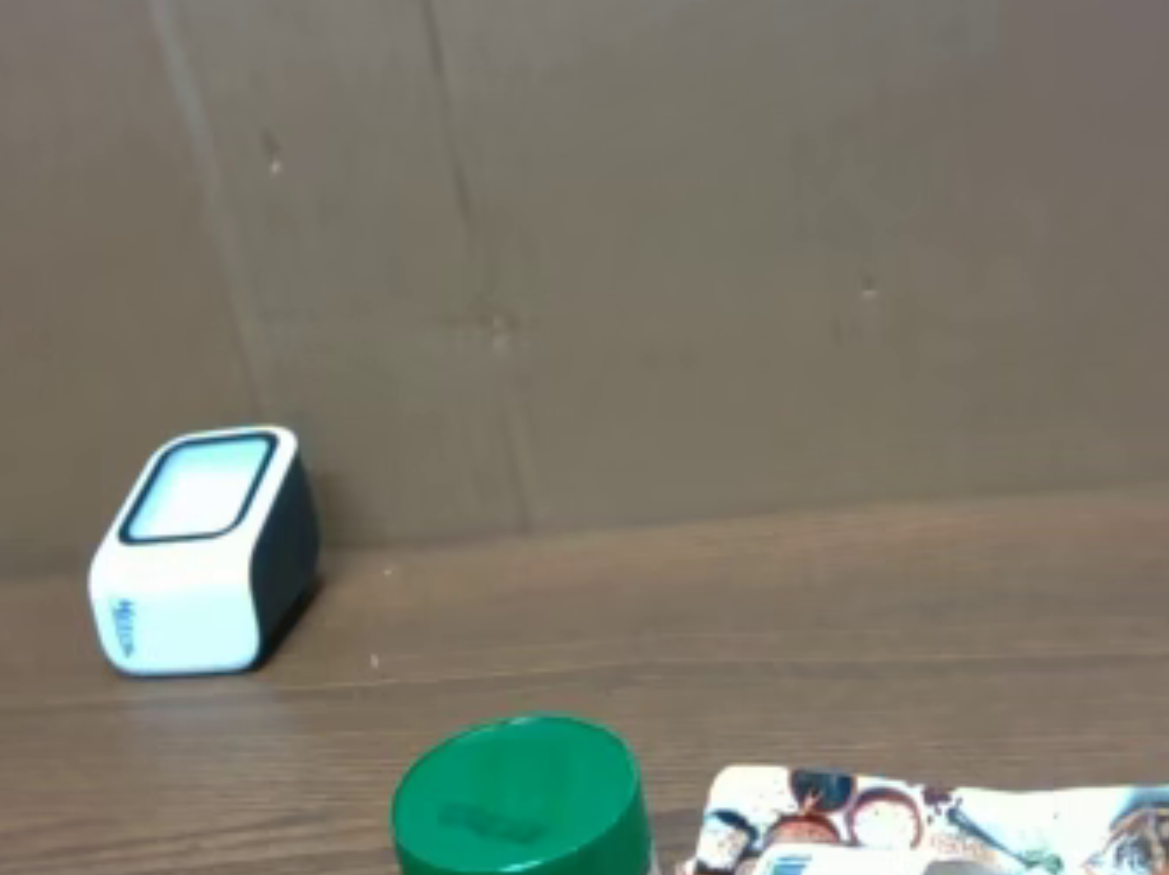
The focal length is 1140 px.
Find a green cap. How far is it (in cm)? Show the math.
Pixel: (523, 827)
Edge pixels: (400, 853), (641, 808)
Size in the image = sqrt((641 - 400)^2 + (853 - 808)^2) = 245 px
Real size ≈ 6.0 cm
Distance from the camera = focal length * real size / size in the image = 1140 * 6.0 / 245 = 27.9 cm
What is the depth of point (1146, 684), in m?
0.424
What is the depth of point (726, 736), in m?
0.442
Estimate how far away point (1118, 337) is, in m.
0.546
